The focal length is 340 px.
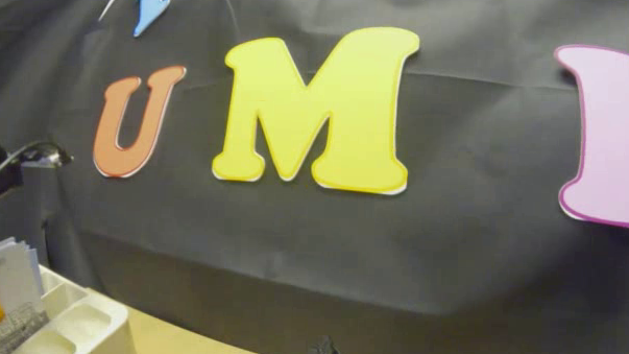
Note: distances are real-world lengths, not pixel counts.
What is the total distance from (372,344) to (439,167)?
0.32 m

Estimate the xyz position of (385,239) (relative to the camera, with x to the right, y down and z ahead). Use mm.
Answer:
(99, 97, 464)

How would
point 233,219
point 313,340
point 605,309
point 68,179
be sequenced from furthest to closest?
1. point 68,179
2. point 233,219
3. point 313,340
4. point 605,309

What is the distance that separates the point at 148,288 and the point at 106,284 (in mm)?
211

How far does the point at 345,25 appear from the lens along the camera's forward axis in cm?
54.4

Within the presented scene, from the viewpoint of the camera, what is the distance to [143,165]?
706mm

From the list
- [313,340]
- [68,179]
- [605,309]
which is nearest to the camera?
[605,309]

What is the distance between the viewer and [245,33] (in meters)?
0.64

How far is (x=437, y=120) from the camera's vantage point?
457 mm

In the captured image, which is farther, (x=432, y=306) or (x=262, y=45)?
(x=262, y=45)

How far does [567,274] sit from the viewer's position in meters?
0.35

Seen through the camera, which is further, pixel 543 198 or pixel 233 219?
pixel 233 219

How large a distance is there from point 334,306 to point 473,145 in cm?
33.4

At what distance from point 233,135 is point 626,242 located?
648 millimetres

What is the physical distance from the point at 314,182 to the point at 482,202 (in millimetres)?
247

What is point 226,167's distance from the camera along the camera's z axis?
1.990ft

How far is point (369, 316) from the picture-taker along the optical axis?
0.46 meters

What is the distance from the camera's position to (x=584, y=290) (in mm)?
337

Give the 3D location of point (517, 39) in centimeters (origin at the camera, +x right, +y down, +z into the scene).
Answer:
(28.6, -26.9, 42.3)

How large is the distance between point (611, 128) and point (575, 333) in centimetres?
33.9

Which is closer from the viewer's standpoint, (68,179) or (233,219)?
(233,219)

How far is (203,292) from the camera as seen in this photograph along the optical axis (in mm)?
596

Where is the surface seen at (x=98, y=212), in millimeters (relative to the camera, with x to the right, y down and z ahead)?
(-563, 55, 767)
